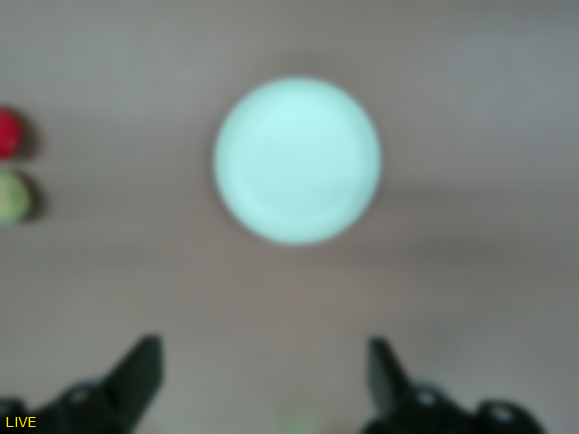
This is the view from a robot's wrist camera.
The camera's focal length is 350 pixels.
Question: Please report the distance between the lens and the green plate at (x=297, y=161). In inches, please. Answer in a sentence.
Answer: I'd say 19.6 inches.

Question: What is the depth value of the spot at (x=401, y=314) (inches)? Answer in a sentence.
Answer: I'd say 22.3 inches.

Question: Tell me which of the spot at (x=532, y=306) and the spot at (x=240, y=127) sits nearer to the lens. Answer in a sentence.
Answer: It's the spot at (x=240, y=127).

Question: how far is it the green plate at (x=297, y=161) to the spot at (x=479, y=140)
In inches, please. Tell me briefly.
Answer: Looks like 10.3 inches.

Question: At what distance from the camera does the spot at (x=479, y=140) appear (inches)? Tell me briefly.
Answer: About 19.5 inches.

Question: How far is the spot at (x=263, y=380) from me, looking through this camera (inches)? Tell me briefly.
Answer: Depth: 23.7 inches.

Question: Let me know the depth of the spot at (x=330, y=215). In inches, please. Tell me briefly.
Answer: Somewhere near 20.2 inches.

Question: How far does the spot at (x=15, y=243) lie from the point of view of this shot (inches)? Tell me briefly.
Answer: Estimated at 21.2 inches.

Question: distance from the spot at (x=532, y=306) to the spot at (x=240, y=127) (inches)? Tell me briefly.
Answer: Close to 21.3 inches.

